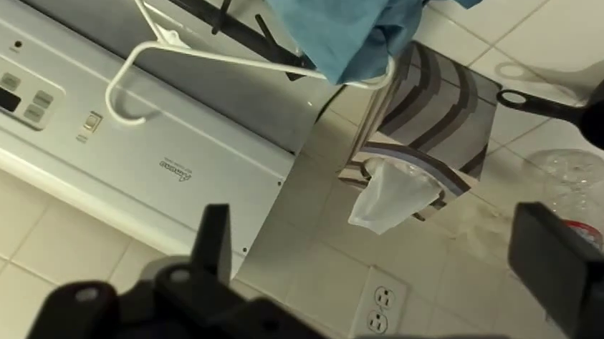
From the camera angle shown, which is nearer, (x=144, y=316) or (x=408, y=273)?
(x=144, y=316)

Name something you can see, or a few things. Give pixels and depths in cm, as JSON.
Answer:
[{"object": "wall outlet", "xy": [378, 307], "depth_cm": 77.7}]

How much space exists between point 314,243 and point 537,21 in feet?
1.401

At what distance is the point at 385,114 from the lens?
0.512 metres

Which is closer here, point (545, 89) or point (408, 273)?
point (545, 89)

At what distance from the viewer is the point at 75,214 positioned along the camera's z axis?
0.663m

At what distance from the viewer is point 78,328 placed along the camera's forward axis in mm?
94

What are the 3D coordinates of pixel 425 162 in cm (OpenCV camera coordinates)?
(11.8, -0.7, 51.0)

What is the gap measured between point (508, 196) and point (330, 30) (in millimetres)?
404

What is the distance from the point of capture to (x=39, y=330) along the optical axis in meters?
0.095

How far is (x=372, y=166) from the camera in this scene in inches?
21.35

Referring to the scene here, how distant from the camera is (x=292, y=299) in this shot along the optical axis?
735 millimetres

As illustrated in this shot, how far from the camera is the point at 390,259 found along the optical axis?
2.675ft

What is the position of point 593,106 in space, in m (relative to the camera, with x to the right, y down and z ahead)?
(0.278, -0.061, 0.517)

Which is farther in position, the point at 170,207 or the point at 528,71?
the point at 170,207

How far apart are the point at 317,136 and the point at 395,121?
288 mm

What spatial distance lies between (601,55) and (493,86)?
10.1 cm

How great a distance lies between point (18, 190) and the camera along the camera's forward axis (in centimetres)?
64.3
